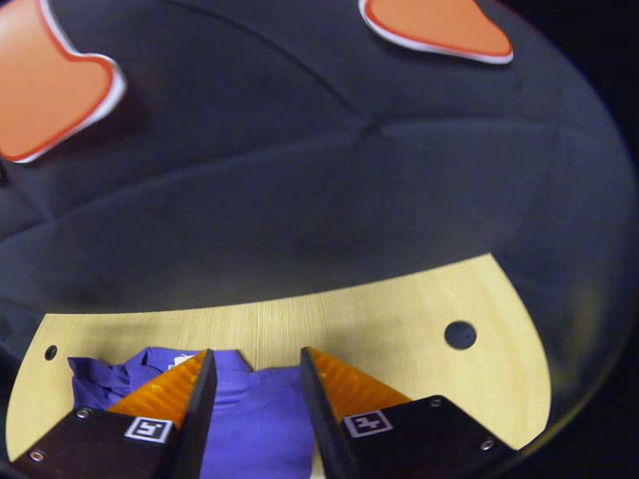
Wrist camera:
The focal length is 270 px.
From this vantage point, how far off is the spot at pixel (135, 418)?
around 2.1 in
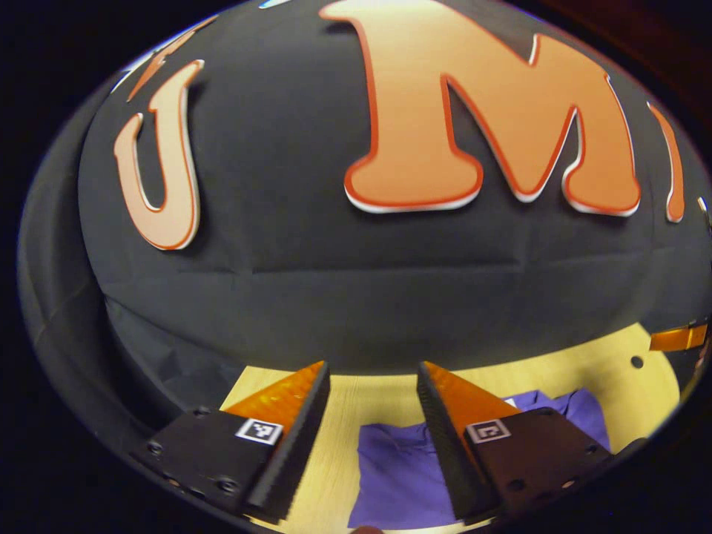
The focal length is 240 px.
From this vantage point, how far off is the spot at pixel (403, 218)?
around 9.7 in
